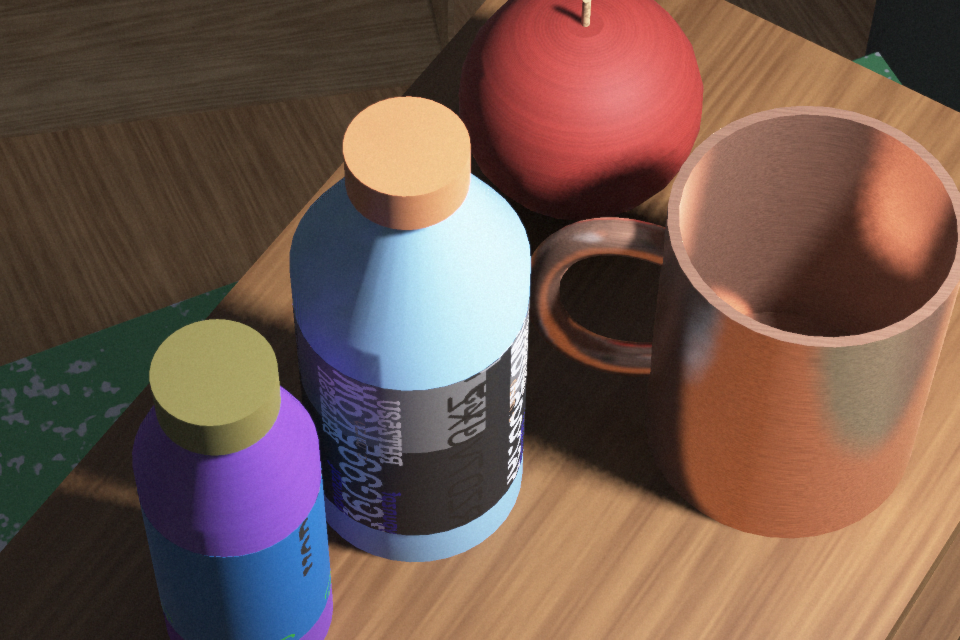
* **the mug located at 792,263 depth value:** 70.3 centimeters
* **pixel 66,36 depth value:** 256.8 centimeters
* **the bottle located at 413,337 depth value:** 59.4 centimeters
